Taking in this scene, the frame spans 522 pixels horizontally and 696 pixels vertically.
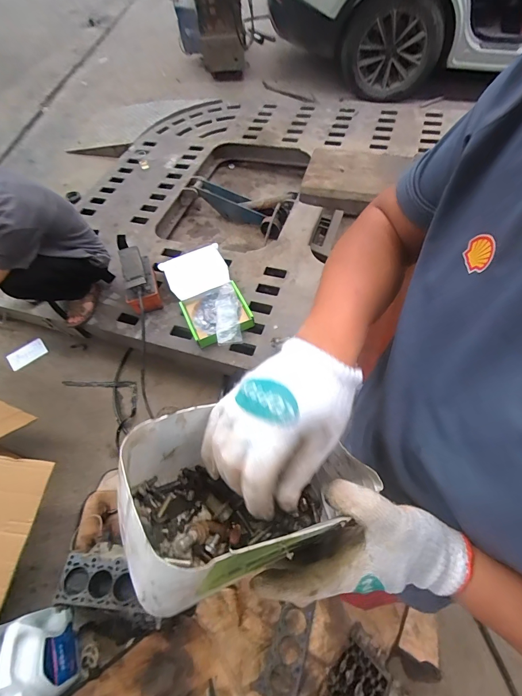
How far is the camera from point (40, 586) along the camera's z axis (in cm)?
115.2

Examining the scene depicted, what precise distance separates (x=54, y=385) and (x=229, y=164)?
1.744 metres

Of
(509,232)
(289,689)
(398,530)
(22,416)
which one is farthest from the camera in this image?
(22,416)

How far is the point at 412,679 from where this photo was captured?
1.007 m

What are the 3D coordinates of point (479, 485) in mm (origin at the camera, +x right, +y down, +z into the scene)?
(167, 105, 256)

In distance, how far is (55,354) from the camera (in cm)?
167.6

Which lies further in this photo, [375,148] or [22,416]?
[375,148]

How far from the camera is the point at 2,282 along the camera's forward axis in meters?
1.197

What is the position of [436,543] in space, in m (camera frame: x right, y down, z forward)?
(0.144, 0.160, 0.273)

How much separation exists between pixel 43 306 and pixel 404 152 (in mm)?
2149

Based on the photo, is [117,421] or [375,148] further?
[375,148]

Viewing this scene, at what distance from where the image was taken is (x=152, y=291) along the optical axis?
1.450 metres

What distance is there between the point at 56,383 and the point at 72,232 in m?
0.722

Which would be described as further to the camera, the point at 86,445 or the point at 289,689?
the point at 86,445

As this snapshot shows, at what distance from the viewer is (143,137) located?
2403mm

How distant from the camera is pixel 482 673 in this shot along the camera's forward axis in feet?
3.337

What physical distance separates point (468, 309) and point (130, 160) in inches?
102.07

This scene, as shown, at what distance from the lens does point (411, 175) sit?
1.151ft

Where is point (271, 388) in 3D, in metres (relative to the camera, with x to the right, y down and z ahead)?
(0.008, 0.031, 0.257)

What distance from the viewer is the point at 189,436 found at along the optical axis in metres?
0.313

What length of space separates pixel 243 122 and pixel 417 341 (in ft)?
8.138

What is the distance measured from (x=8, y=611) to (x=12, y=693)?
0.304 m

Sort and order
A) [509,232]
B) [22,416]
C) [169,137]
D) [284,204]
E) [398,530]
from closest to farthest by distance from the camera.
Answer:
1. [509,232]
2. [398,530]
3. [22,416]
4. [284,204]
5. [169,137]
